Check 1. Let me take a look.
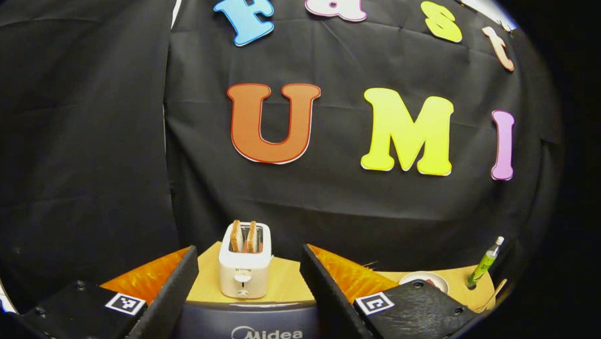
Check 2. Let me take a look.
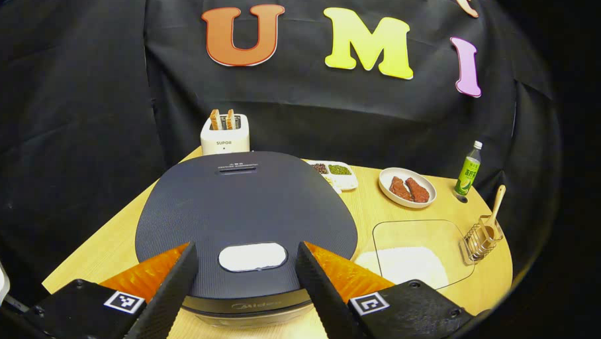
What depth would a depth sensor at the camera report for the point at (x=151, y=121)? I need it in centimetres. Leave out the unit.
67.7

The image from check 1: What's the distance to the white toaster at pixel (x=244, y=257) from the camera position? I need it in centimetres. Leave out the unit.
39.5

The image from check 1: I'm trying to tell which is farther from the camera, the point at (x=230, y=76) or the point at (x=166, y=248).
point at (x=166, y=248)

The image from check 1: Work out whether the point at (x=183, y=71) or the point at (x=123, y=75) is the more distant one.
point at (x=183, y=71)

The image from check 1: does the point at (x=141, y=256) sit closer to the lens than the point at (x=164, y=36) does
no

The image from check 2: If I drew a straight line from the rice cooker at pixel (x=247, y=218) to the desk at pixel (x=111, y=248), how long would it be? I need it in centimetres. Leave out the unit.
33.7

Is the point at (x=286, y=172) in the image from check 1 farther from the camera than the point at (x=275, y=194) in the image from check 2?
yes

